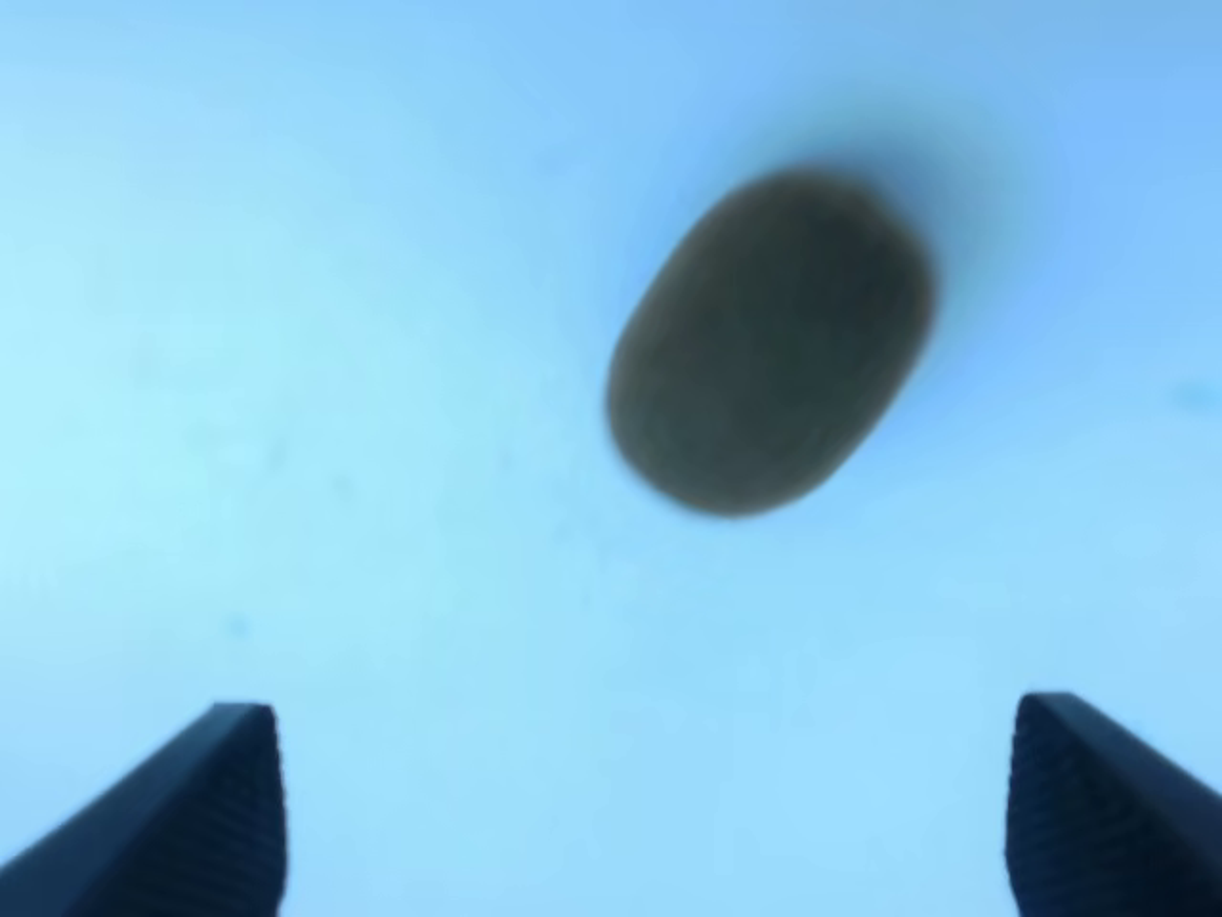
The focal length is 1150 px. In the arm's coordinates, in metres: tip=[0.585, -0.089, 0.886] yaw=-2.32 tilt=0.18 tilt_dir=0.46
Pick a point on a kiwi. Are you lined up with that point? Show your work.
Kiwi: at (776, 341)
Where the gripper would land: (725, 438)
Gap right in the picture: about 0.009 m
Gap up in the picture: about 0.019 m
Picture right, in the arm's axes = (cos(yaw), sin(yaw)) = (cos(-2.32), sin(-2.32)) = (-0.681, -0.732)
Picture up, in the arm's axes = (-sin(yaw), cos(yaw)) = (0.732, -0.681)
Move = gap right * picture right + gap up * picture up = 0.009 * (-0.681, -0.732) + 0.019 * (0.732, -0.681) = (0.008, -0.020) m
Goal = tip + move = (0.585, -0.089) + (0.008, -0.020) = (0.593, -0.109) m
Length of the move = sqrt(0.008^2 + (-0.020)^2) = 0.022 m
Lined up (within 0.02 m)? 0.022 >= 0.02, so no
